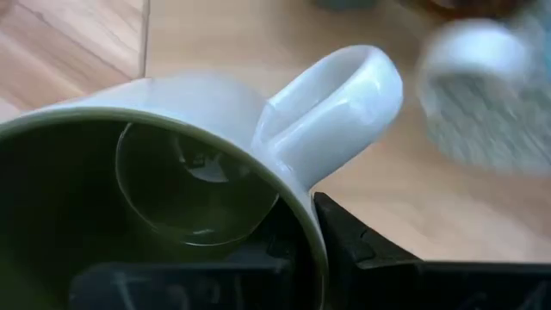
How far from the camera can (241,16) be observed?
192mm

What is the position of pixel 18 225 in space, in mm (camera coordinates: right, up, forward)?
(-91, -24, 97)

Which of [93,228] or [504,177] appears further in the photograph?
[504,177]

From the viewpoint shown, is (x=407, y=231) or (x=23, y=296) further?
(x=407, y=231)

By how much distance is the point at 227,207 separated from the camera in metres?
0.142

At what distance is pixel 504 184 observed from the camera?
23.8 centimetres

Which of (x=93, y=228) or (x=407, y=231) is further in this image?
(x=407, y=231)

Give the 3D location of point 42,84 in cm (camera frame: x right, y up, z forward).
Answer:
(-19.9, 6.1, 23.2)

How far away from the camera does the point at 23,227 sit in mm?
98

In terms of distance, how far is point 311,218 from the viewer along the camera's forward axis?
0.070 m

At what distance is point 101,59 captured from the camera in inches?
9.24

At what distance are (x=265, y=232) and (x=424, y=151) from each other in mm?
200

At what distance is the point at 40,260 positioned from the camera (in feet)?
0.342

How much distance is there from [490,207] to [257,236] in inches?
9.98

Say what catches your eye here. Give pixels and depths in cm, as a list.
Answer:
- handle [335, 102]: 8.7 cm

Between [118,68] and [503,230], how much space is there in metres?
0.358

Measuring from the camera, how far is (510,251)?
0.238m
